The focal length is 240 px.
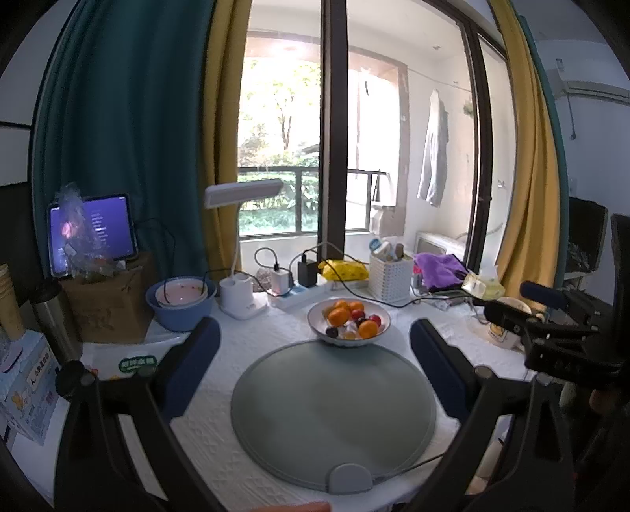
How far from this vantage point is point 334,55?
0.567 meters

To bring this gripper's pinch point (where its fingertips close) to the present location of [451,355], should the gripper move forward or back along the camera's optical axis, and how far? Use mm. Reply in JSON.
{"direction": "back", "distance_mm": 51}

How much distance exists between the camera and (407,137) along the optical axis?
2.055 meters

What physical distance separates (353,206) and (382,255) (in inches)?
74.83

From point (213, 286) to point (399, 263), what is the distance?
446 millimetres

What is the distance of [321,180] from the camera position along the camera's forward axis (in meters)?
0.716

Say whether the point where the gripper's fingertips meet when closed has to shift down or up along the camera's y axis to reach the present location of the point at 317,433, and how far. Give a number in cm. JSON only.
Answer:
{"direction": "down", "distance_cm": 20.3}

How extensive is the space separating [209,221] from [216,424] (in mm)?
428

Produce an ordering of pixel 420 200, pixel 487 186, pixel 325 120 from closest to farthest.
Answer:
pixel 325 120
pixel 487 186
pixel 420 200

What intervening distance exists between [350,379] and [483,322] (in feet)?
1.223

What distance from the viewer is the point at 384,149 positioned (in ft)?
7.020

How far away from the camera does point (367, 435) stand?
25.1 centimetres

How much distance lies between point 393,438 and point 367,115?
236.4 cm

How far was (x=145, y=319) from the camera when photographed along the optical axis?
16.87 inches

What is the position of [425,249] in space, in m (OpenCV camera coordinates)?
(1.180, -0.059, 2.341)

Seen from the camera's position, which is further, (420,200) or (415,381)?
(420,200)

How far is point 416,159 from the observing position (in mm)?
2157

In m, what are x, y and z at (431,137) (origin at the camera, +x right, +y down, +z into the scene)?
(0.890, -0.881, 1.502)

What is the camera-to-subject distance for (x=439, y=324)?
49.3 cm

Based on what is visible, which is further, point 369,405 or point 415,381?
point 415,381

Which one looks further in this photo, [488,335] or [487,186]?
[487,186]

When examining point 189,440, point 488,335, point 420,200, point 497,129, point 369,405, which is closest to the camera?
point 189,440

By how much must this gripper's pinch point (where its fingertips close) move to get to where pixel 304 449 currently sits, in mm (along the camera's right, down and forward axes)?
(-10, 211, 101)

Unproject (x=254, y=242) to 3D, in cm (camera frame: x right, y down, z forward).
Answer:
(-50.0, -10.5, 201.4)

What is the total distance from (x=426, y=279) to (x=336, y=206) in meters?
0.343

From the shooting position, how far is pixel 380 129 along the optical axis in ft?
6.751

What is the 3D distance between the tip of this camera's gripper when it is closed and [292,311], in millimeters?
463
